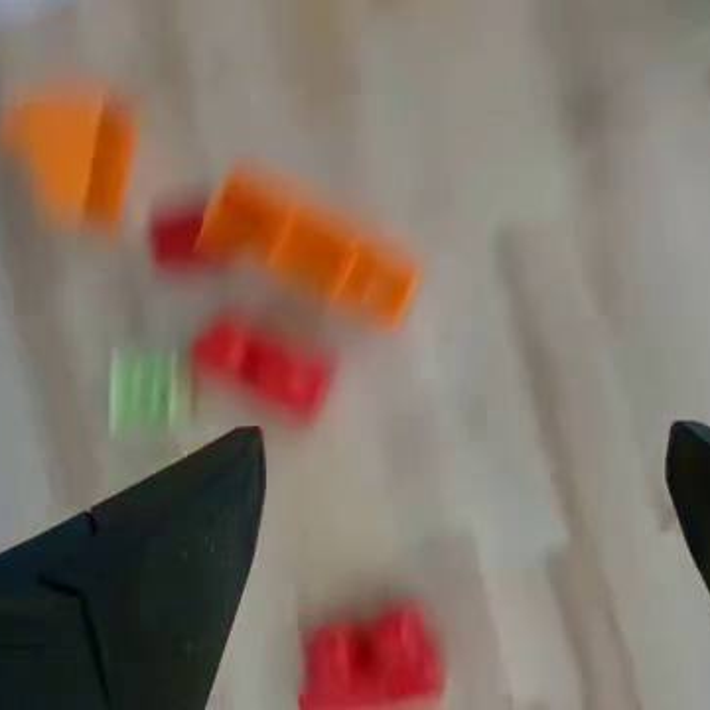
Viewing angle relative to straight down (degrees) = 12
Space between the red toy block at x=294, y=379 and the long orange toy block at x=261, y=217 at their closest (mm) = 23
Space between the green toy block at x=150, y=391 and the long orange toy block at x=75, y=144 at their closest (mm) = 63
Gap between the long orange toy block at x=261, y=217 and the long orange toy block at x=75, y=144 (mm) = 55
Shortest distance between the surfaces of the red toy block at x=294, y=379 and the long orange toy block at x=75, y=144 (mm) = 83
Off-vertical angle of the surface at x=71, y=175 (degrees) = 87
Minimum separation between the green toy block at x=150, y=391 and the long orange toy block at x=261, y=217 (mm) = 49
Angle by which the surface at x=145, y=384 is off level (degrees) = 5
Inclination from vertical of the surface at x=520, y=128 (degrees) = 90
